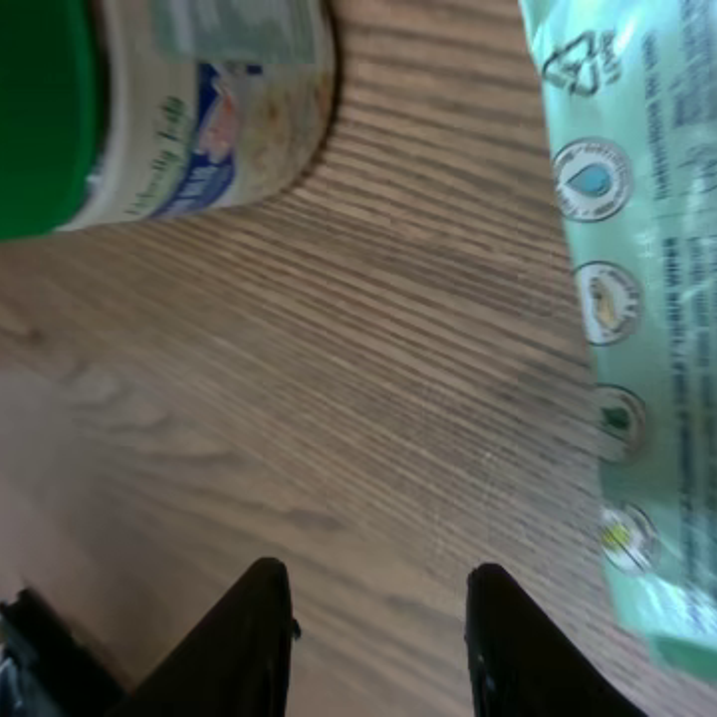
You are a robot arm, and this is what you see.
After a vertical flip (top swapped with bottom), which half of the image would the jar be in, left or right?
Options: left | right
left
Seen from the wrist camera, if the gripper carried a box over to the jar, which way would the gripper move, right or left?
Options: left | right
left
